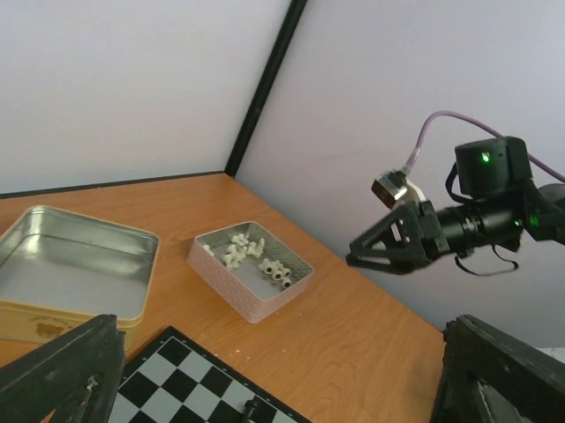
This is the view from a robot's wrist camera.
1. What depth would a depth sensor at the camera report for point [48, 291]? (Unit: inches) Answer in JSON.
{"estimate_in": 17.3}
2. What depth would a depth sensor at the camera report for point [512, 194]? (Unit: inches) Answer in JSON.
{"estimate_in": 15.4}
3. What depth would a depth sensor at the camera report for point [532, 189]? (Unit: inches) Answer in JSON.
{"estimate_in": 14.8}
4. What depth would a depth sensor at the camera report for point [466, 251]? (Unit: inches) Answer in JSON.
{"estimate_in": 15.8}
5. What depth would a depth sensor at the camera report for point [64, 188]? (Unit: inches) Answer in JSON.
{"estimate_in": 25.8}
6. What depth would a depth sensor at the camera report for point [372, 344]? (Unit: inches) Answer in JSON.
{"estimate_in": 24.4}
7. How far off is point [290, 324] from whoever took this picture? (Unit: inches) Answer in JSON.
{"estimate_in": 22.6}
